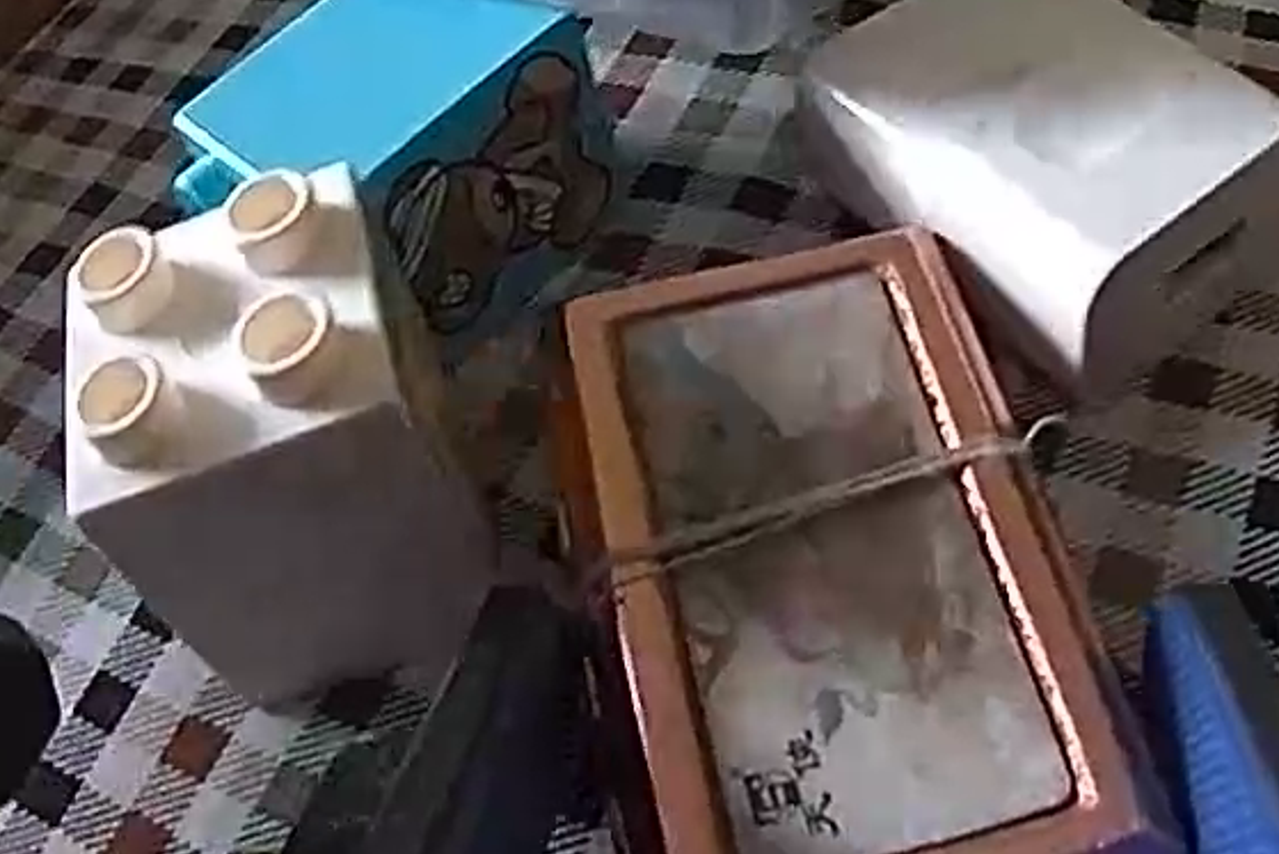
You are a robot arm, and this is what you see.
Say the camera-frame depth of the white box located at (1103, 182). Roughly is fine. 136 millimetres
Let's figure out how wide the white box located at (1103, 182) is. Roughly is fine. 49 millimetres
